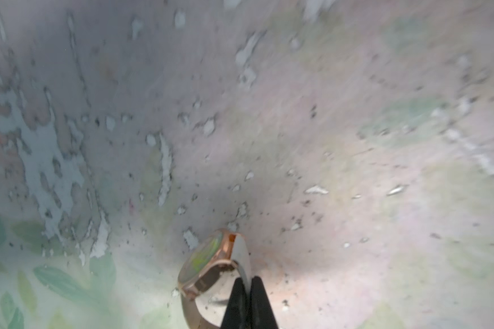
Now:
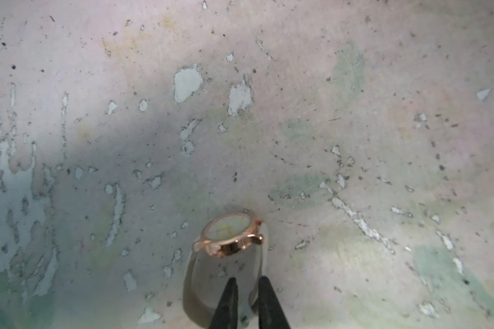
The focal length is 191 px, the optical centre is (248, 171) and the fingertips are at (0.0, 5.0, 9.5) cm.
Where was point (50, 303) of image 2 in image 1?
[110, 263]
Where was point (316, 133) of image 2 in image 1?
[437, 37]
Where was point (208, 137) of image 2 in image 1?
[275, 58]
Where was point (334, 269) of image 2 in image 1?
[435, 215]
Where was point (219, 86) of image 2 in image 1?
out of view
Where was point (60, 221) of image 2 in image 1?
[101, 182]
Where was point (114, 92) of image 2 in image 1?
[135, 2]
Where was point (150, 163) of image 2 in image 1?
[198, 102]
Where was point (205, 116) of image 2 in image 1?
[271, 26]
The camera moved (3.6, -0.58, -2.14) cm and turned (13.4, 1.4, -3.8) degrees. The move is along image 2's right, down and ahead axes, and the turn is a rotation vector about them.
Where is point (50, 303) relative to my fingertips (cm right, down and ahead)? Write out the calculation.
In image 1: (110, 263)
Lens distortion: small, but non-square pixels can throw off triangulation
Estimated depth ≈ 12.9 cm
Right of the camera ≈ -13.4 cm
Down from the camera ≈ 8.4 cm
From the fingertips = (right, down, depth) - fingertips = (-13.4, 8.4, 12.9) - (0.0, 5.0, 9.5) = (-13.4, 3.4, 3.4) cm
Would closing now pinch that exact spot? no
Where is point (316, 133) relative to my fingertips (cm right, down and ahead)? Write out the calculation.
In image 1: (437, 37)
Lens distortion: small
Corrected for the turn = (437, 37) rotated by (-13.4, -1.4, 3.8) degrees = (414, 108)
Shift in x = 414 - 316 = 98 px
Pixels from centre = 414 - 248 = 166 px
Depth = (focal length * move right - pixels from centre * move ahead) / shift = (191 * 3.6 - 166 * (-2.14)) / 98 = (687.6 - (-355.24)) / 98 = 1042.84 / 98 = 10.6 cm
Right of the camera = (x - centre x) * depth / focal length = (316 - 248) * 10.6 / 191 = 3.8 cm
Down from the camera = (y - centre y) * depth / focal length = (133 - 171) * 10.6 / 191 = -2.1 cm
From the fingertips = (right, down, depth) - fingertips = (3.8, -2.1, 10.6) - (0.0, 5.0, 9.5) = (3.8, -7.1, 1.1) cm
Would closing now pinch that exact spot? no
